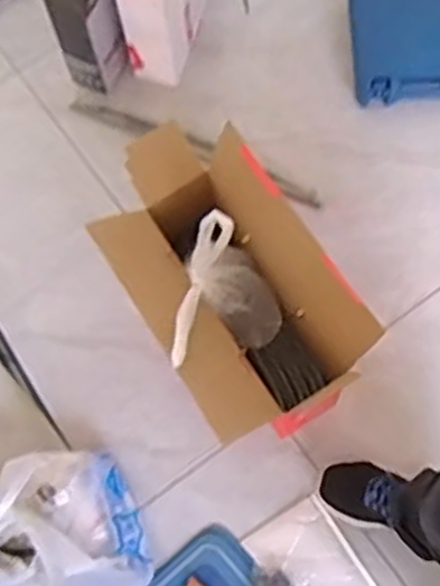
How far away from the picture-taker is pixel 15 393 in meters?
1.39

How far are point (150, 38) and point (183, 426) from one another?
66.2cm

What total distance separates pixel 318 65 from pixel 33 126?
530 millimetres

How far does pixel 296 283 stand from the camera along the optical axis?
1.12 meters

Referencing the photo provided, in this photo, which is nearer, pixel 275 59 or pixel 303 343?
pixel 303 343

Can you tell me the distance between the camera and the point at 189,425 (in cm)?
137.8

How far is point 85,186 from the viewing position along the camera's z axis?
1.50 meters

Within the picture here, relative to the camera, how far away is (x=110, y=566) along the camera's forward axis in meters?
1.20

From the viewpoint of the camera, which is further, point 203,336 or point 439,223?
point 439,223

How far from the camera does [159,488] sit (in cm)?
134.1

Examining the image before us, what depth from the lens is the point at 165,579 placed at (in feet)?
4.20

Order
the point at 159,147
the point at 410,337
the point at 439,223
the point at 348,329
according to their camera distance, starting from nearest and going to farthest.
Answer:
the point at 348,329 < the point at 159,147 < the point at 410,337 < the point at 439,223

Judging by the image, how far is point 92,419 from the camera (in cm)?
137.0

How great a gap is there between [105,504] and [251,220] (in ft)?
1.65

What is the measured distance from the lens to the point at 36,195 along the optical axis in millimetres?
1506

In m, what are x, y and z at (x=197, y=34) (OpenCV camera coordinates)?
(-0.037, -0.469, 1.548)

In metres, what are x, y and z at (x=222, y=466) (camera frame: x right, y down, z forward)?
(0.004, 0.294, 1.355)

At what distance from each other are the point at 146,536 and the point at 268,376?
321 millimetres

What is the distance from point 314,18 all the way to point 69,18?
446 millimetres

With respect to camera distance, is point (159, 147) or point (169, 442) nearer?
point (159, 147)

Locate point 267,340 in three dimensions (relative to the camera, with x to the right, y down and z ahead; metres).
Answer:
(0.071, 0.072, 1.210)

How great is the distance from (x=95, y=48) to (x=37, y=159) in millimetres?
246

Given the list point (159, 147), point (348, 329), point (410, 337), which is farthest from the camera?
point (410, 337)
